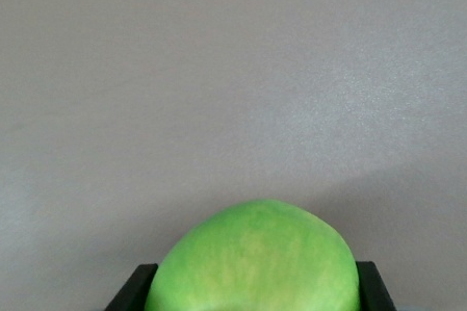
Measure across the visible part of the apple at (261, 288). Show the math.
True span: about 6.6 cm
Edge pixels: (150, 288), (358, 288)
Apparent span = 358 - 150 = 208 px
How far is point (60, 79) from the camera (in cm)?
23.7
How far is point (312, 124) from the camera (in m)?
0.225
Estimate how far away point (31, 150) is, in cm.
23.4
